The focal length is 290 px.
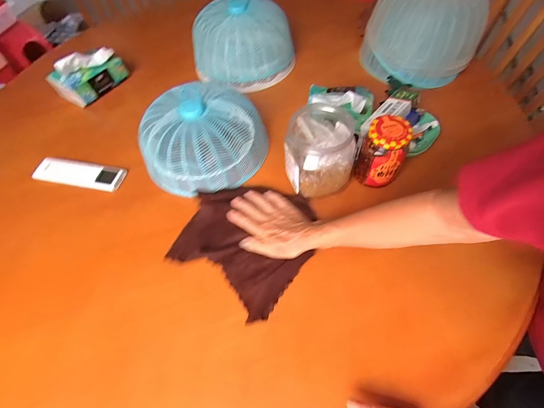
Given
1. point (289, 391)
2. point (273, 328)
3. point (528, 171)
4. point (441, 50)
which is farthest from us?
point (441, 50)

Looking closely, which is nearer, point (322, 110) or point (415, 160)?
point (322, 110)

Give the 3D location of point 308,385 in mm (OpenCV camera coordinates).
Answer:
(49, 241, 380)

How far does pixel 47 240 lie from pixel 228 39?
20.13 inches

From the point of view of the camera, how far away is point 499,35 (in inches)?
31.96

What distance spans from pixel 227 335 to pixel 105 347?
176mm

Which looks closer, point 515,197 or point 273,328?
point 515,197

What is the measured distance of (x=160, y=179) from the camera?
55.0cm

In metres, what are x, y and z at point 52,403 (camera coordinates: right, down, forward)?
(-0.286, 0.260, 0.392)

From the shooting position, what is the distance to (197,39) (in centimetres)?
66.6

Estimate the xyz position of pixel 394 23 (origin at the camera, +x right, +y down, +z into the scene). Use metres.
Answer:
(0.254, -0.371, 0.586)

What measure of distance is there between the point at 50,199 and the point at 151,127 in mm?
237

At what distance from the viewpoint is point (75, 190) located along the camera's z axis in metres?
0.567

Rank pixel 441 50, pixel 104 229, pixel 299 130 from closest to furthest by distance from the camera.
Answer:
pixel 299 130 < pixel 104 229 < pixel 441 50

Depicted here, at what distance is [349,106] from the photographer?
21.89 inches

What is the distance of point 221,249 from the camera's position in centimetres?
48.0

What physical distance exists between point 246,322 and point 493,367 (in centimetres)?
34.6

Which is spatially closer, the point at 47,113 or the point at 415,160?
the point at 415,160

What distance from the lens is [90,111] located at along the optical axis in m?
0.703

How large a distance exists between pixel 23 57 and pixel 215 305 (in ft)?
7.128

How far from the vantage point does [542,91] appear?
0.768 meters

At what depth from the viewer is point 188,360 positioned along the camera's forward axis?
0.410m

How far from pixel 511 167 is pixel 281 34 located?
1.962ft
